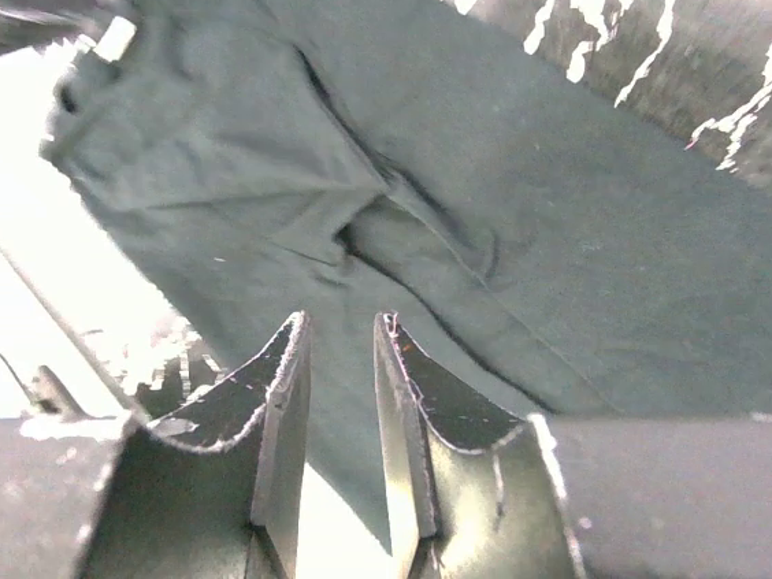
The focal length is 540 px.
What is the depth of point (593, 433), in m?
0.03
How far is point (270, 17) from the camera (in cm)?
33.7
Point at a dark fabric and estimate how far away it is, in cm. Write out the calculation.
Position in the image: (310, 140)
Edges: (313, 396), (524, 55)
Size in pixels = sqrt((524 - 313)^2 + (396 - 55)^2) = 401 px
Physical size ≈ 22.5 cm
Depth = focal length * physical size / size in pixels = 540 * 22.5 / 401 = 30.3 cm
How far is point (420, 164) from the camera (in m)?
0.29
